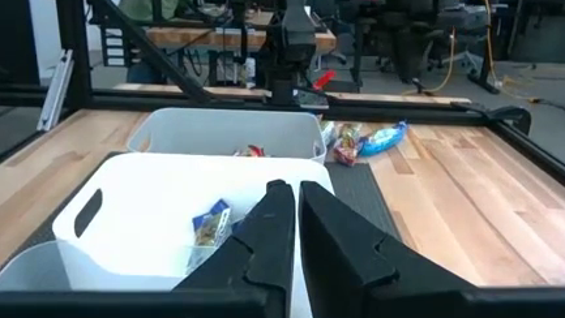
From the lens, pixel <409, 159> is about 60.9 cm away.
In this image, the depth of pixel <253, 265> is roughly 6.5 cm.
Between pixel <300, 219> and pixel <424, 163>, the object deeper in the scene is pixel <424, 163>.
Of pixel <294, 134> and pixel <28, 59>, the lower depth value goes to pixel <294, 134>.
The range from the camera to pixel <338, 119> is 75.2 cm.
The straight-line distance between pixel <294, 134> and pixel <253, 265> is 46.0 cm.
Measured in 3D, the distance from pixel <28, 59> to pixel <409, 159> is 324.3 cm.
